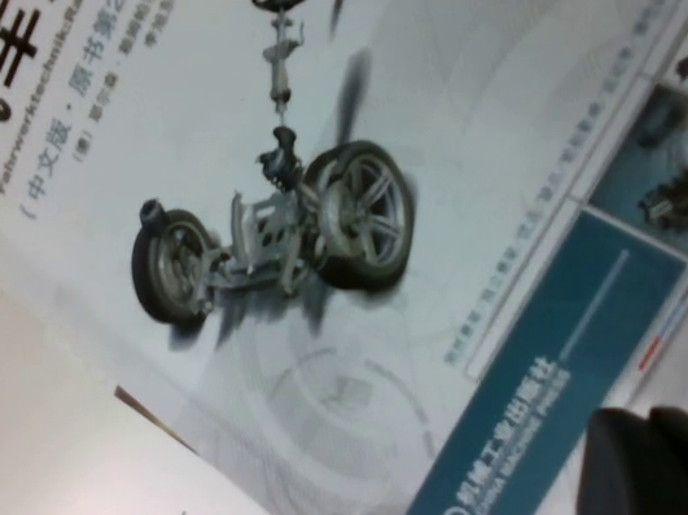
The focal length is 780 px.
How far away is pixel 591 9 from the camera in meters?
0.156

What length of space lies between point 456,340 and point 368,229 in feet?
0.097

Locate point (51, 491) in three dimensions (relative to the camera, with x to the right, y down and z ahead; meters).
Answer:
(-0.088, 0.070, 0.236)

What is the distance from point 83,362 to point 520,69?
0.491ft

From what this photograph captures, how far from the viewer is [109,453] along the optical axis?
227mm

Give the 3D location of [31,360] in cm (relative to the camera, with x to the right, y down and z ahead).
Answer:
(-9.5, 3.2, 24.0)

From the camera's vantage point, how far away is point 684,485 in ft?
0.301

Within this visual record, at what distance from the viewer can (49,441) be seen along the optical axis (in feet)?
0.776

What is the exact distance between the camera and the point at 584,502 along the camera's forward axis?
0.119m

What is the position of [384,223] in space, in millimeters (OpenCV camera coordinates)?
(9, -7, 168)

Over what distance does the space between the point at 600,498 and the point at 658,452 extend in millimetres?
13

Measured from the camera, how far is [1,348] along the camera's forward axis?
24.6cm

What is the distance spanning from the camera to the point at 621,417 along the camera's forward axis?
0.111m

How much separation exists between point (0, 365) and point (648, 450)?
0.677 feet

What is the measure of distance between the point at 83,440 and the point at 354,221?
11.9 cm

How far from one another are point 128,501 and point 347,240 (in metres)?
0.112

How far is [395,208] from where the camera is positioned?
0.168 metres

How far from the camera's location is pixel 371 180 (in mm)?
168
